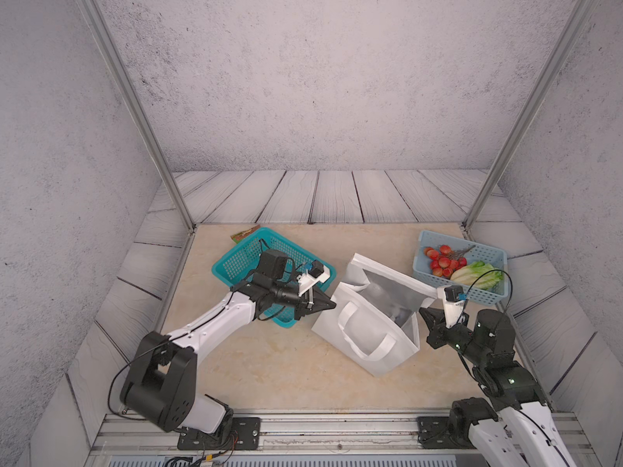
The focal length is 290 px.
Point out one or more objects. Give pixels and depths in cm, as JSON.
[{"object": "green brown snack packet", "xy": [236, 237], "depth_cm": 117.5}]
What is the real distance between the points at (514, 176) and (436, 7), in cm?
58.0
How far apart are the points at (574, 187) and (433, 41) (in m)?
0.53
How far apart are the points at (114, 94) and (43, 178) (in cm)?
36.4
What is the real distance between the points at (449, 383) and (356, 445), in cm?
31.2
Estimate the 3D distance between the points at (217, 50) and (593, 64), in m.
0.94
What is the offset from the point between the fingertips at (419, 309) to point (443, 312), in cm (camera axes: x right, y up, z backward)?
1.6, 1.7, 10.4
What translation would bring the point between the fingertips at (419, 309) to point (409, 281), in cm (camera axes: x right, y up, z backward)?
-4.4, 8.0, 5.6
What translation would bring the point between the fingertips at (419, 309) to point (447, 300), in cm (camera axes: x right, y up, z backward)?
2.4, 4.6, 10.9
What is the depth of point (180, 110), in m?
0.91
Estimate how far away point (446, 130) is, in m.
0.97
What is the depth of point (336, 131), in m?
0.97
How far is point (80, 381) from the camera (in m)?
0.69
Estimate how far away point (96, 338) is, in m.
0.74
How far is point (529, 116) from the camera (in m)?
0.90
